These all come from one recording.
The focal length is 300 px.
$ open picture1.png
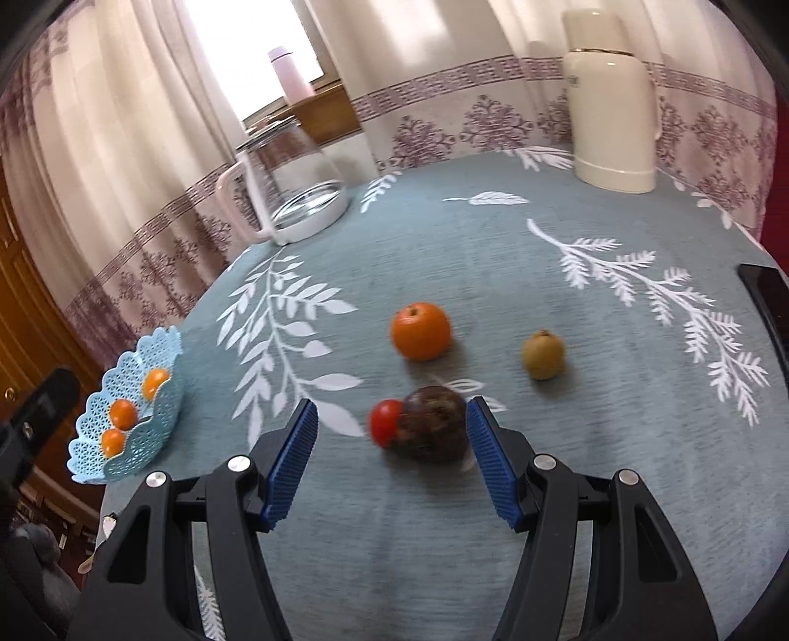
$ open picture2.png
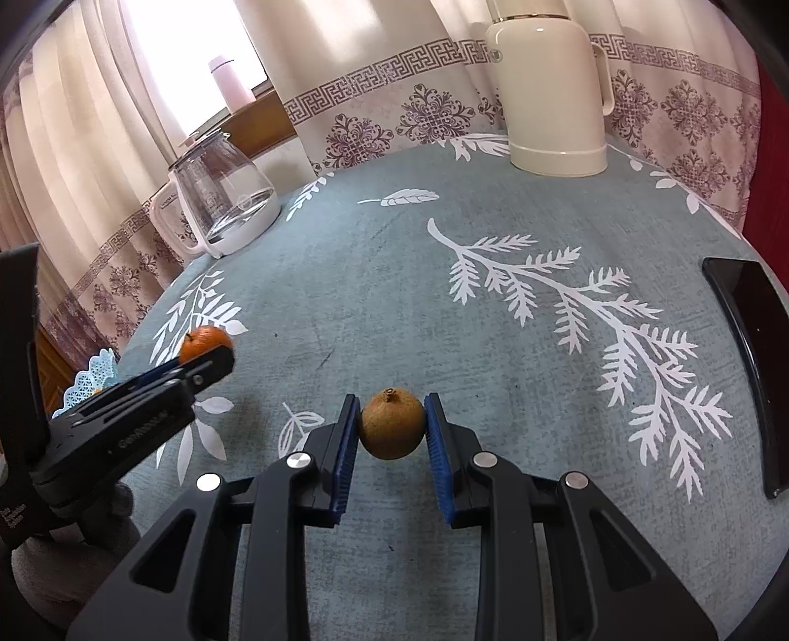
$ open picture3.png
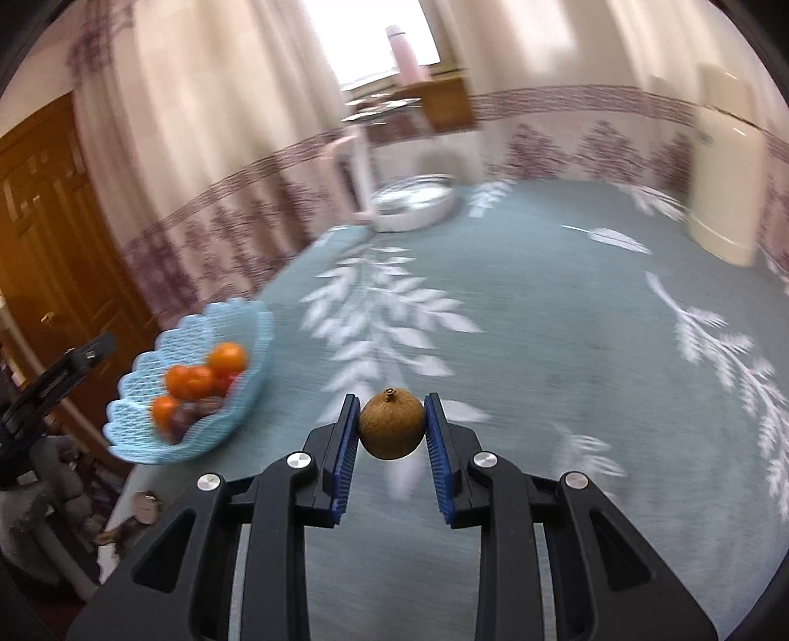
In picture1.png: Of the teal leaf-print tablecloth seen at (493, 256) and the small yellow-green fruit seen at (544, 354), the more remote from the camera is the teal leaf-print tablecloth.
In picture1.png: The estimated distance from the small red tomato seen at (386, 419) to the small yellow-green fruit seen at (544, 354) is 9 cm.
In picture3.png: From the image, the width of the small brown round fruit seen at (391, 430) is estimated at 3 cm.
